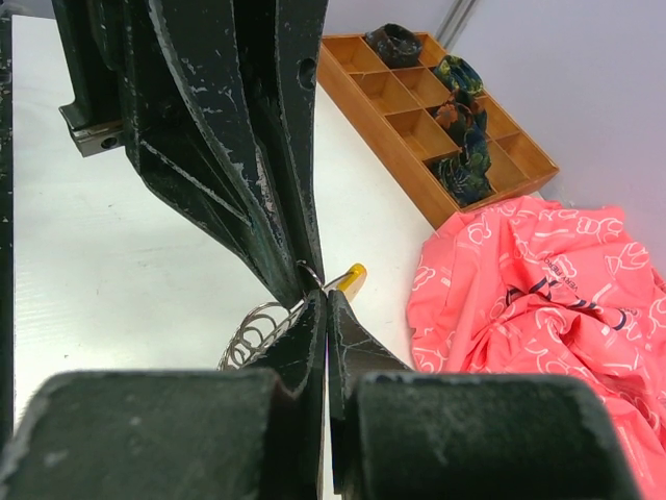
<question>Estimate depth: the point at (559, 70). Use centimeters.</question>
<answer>About 62.3 centimeters</answer>
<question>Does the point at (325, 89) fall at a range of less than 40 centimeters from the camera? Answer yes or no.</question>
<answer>No</answer>
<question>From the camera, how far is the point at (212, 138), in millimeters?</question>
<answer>About 113 millimeters</answer>
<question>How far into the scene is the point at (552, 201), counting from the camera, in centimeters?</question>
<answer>About 61.0 centimeters</answer>
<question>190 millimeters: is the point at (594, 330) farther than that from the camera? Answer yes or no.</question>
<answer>Yes</answer>
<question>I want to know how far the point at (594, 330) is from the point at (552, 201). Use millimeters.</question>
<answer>About 292 millimeters</answer>
